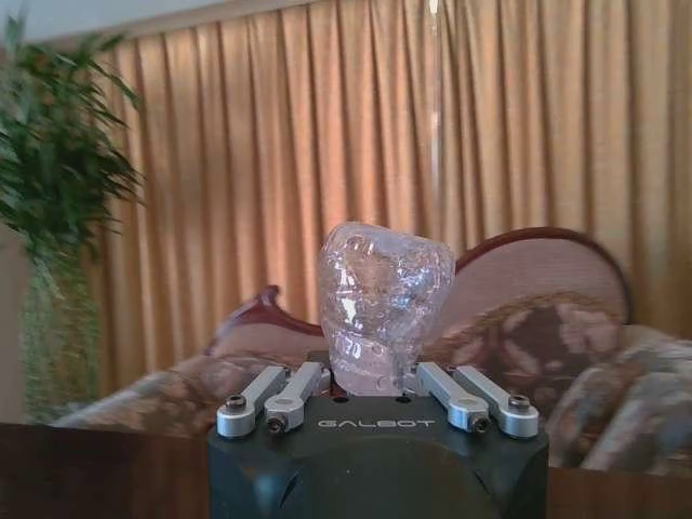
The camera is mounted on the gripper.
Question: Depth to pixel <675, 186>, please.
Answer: It's roughly 1.93 m from the lens.

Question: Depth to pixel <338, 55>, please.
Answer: It's roughly 2.23 m from the lens.

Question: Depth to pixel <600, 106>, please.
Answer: It's roughly 1.98 m from the lens.

